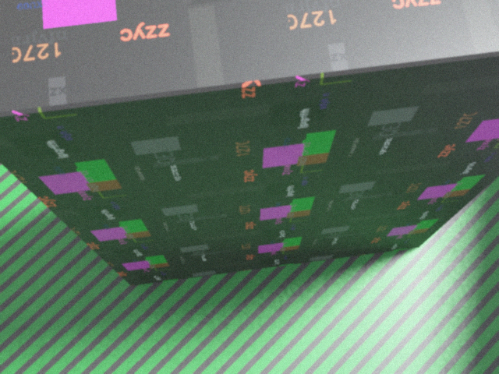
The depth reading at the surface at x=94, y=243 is twenty-six centimetres.
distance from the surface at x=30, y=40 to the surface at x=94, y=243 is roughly twelve centimetres
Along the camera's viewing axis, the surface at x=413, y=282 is thirty-five centimetres out.
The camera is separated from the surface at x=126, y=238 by twenty-six centimetres.
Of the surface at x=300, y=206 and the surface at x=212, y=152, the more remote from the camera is the surface at x=300, y=206.
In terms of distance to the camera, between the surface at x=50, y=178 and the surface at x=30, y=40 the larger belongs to the surface at x=50, y=178.
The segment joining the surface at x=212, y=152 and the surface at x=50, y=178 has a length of five centimetres.
